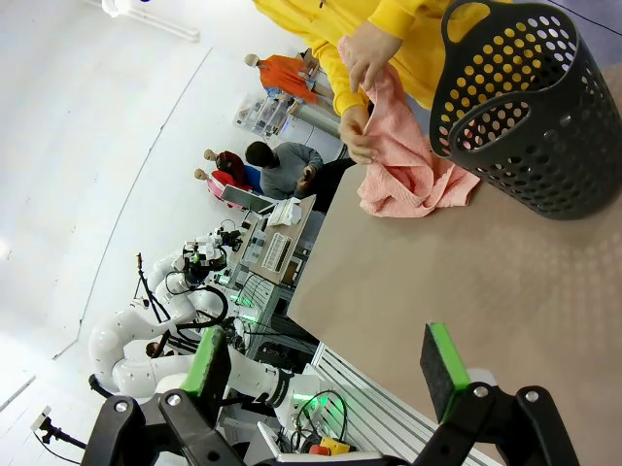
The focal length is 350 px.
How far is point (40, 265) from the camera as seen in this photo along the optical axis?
11.314ft

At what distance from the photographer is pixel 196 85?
4058 mm

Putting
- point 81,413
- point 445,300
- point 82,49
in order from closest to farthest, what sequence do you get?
point 445,300, point 81,413, point 82,49

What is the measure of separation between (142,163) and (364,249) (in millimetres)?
3839

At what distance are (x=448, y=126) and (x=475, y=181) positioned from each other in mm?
198

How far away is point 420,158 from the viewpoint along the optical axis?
0.702 metres

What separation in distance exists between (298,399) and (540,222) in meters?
0.858

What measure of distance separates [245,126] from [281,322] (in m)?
2.971

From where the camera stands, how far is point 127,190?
3.855 m

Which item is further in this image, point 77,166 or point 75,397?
point 77,166

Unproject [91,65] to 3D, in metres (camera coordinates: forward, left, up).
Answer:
(3.472, 2.823, 2.228)

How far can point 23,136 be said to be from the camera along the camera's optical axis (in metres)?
3.195

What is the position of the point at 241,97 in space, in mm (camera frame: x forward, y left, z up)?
(4292, 930, 1861)

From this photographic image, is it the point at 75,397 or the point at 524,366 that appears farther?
the point at 75,397

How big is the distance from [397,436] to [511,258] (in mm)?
476

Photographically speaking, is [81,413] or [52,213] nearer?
[81,413]

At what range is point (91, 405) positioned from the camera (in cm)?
306.0

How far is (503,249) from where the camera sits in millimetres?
482

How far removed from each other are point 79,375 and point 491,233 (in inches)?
177.78

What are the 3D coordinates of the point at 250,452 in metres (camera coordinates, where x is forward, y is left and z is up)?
(1.198, 0.246, -0.845)

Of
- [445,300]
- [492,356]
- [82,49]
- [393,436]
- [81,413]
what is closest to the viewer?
[492,356]

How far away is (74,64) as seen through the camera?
3371 mm

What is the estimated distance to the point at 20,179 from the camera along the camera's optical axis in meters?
3.243
